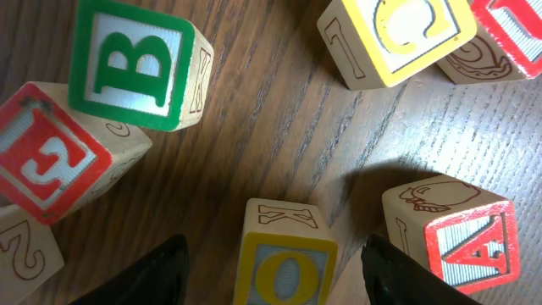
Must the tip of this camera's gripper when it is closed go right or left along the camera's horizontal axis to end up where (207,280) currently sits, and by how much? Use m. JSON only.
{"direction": "left", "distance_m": 0.027}

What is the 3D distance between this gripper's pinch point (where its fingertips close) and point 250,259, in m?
0.014

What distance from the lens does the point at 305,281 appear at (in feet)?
0.279

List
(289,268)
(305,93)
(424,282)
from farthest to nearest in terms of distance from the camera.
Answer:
(305,93)
(289,268)
(424,282)

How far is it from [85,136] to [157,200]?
0.042m

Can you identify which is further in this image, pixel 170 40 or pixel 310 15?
pixel 310 15

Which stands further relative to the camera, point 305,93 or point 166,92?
point 305,93

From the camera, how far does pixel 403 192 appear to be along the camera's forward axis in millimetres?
106

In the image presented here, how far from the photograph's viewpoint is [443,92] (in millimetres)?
108

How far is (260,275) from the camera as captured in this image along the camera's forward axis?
0.083 m

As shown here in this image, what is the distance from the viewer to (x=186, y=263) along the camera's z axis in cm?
9.7

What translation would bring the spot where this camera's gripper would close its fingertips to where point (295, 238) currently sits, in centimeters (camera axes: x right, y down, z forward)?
(0.8, -0.8, -1.3)

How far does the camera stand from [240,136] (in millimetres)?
107

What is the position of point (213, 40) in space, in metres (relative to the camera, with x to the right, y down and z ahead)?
(-0.022, -0.041, 0.100)

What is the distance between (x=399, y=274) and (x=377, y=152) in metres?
0.054

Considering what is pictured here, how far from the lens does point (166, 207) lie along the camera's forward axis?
0.361ft

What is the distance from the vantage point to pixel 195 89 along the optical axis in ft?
0.274

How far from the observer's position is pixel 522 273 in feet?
0.411

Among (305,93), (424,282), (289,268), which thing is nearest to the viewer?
(424,282)

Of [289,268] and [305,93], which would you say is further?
[305,93]

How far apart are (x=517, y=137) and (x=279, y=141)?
0.100 m

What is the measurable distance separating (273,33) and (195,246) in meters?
0.090

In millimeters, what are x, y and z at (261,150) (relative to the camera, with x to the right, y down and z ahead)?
(-5, -1, 108)

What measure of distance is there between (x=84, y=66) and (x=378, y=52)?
0.255 feet

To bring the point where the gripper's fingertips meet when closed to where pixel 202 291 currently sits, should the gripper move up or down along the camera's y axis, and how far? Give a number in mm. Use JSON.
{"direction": "down", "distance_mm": 26}

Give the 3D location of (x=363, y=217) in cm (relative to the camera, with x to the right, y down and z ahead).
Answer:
(3.8, 2.7, 11.5)

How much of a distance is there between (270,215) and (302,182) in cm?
2.3
